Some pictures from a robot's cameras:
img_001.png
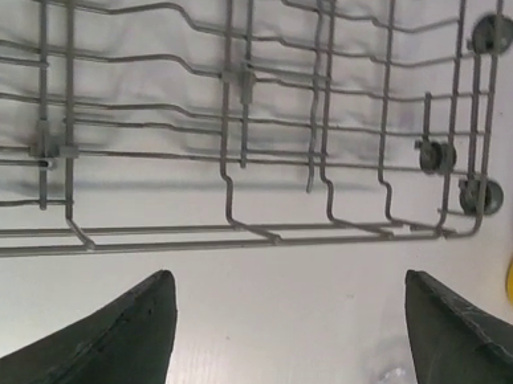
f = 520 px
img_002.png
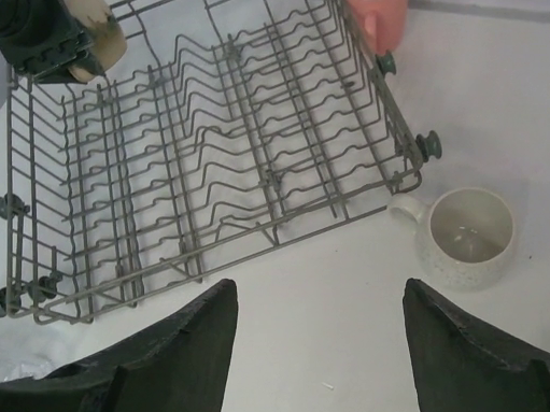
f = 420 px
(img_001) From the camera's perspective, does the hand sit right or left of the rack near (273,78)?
right
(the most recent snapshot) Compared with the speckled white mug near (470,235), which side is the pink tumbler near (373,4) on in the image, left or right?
left
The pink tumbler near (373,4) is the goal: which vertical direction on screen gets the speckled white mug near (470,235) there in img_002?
up
